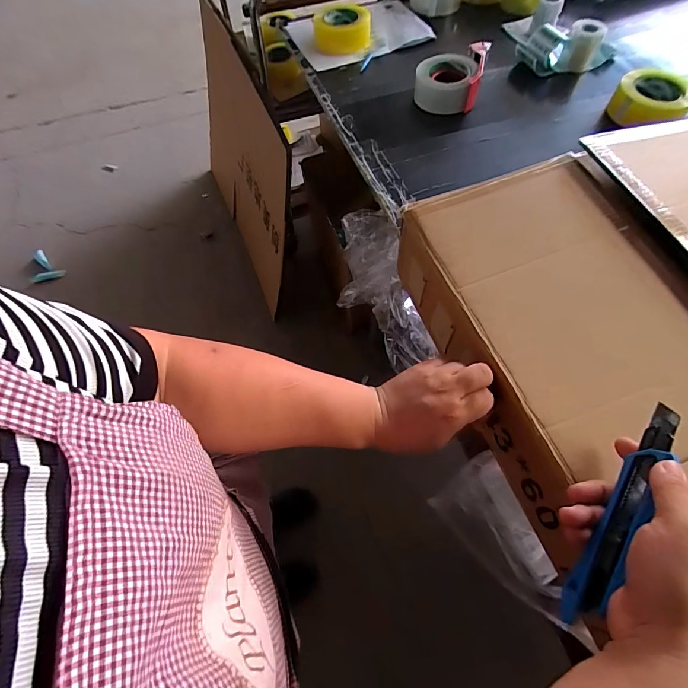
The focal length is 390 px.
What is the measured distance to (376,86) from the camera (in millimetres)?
811

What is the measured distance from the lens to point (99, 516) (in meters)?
0.18

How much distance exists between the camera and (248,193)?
1.62 m

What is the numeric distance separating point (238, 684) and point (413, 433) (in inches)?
8.71

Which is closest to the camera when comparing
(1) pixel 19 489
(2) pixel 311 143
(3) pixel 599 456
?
(1) pixel 19 489

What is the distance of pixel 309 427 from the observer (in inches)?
14.27

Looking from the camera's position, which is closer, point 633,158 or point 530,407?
point 530,407

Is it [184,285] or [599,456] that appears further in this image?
[184,285]

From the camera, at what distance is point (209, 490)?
0.26 metres

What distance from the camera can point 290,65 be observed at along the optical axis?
1131mm

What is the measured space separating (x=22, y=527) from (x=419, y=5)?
1.23 m

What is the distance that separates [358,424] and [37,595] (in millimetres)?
258

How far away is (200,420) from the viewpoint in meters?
0.32

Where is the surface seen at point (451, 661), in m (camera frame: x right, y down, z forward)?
(0.231, 0.686, 0.831)

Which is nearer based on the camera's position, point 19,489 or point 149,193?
point 19,489

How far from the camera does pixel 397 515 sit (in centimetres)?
106.9

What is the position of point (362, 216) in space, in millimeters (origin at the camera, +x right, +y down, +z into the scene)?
(38, -270, 816)

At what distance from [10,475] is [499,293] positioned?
405 millimetres

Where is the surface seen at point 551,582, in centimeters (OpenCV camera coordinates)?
(41.6, 47.9, 77.3)

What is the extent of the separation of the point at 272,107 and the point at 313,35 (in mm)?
298

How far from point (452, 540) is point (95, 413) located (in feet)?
3.21

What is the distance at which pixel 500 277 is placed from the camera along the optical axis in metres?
0.41

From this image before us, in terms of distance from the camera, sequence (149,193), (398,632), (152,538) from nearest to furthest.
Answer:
(152,538)
(398,632)
(149,193)
